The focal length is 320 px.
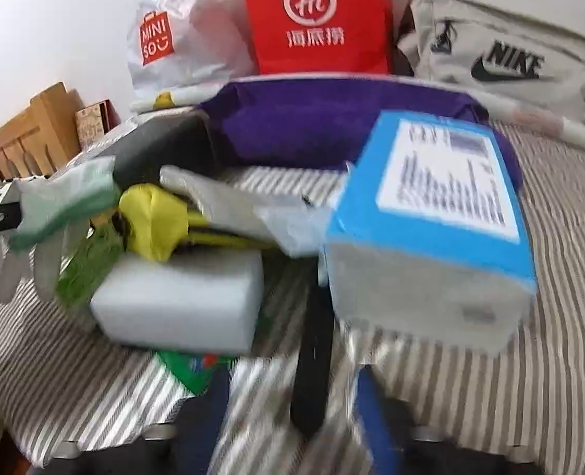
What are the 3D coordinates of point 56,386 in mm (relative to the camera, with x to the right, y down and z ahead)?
(-148, 84, 143)

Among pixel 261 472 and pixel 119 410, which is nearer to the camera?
pixel 261 472

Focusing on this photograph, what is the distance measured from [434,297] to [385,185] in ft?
0.178

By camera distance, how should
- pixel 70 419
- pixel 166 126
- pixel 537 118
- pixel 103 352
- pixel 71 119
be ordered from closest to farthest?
pixel 70 419, pixel 103 352, pixel 166 126, pixel 537 118, pixel 71 119

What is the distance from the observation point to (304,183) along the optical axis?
267 mm

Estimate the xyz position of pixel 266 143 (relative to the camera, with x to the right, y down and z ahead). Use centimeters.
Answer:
(-2.3, -8.5, 27.8)

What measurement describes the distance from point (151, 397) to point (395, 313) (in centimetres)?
12.7

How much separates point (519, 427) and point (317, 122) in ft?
1.134

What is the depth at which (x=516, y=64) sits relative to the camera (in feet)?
1.070

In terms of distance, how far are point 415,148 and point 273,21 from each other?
1.448 feet

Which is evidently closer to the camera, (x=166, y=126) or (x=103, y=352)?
(x=103, y=352)

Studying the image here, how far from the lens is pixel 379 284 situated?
0.128 meters

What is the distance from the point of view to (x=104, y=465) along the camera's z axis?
0.056 metres

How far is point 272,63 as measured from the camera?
515 millimetres

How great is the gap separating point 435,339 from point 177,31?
580mm

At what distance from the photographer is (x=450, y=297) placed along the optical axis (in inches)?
4.57

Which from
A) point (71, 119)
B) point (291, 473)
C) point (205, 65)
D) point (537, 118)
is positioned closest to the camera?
point (291, 473)

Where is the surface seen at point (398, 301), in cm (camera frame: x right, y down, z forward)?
(4.5, 2.6, 13.0)

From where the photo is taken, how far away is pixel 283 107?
0.420m

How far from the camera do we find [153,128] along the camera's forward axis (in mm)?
261

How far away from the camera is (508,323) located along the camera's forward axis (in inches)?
4.36

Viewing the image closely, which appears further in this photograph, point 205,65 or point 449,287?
point 205,65

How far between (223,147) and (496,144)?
0.757 feet
